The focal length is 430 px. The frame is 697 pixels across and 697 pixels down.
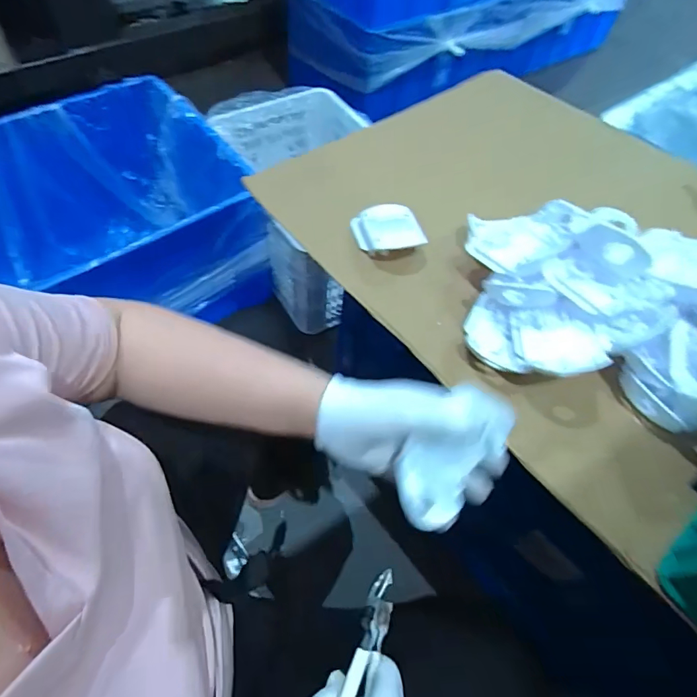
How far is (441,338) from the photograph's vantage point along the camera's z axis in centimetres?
53.1

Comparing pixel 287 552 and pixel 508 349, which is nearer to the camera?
pixel 508 349

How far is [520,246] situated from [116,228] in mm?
1082

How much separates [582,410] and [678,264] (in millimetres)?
201

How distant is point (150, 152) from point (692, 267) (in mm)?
1237

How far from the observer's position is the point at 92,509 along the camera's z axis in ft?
0.757

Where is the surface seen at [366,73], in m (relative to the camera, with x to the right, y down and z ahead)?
(0.055, -0.874, 1.354)

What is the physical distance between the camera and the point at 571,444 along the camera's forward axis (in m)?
0.450

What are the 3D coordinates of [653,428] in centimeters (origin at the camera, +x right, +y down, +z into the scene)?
(32.8, 8.6, 48.8)

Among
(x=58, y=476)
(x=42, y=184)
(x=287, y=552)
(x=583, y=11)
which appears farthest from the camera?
(x=583, y=11)

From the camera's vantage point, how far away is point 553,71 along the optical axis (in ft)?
7.629

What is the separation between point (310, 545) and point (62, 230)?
3.172ft

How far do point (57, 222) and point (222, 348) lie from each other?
0.965 metres

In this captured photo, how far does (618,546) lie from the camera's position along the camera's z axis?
412 millimetres

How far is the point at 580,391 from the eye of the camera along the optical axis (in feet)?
1.624

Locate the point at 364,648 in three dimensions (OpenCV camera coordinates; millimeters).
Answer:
(10, 212, 316)

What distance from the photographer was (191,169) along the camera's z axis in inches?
43.49

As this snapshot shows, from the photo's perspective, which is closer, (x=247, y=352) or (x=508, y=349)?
(x=247, y=352)

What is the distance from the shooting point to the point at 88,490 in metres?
0.233

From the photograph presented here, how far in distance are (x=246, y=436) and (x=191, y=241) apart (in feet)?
1.432

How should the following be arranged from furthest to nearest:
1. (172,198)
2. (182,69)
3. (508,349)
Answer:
(182,69), (172,198), (508,349)

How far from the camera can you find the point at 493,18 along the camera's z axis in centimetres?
137.9

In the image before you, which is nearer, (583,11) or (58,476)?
(58,476)
